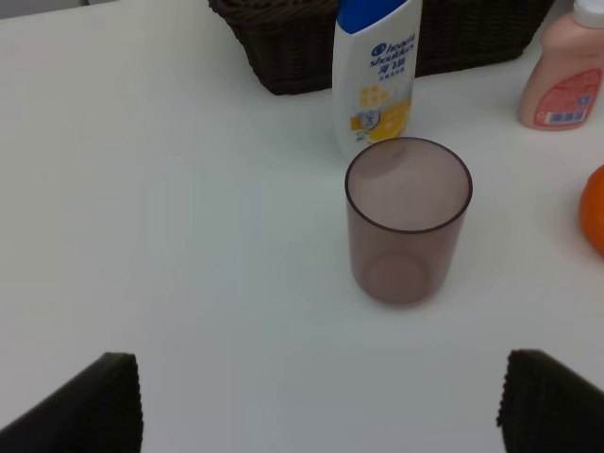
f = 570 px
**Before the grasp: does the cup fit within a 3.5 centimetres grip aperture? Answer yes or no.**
no

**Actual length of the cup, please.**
11.0 centimetres

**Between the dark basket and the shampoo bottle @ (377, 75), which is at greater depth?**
the dark basket

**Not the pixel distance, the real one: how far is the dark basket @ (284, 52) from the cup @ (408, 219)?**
18.5 centimetres

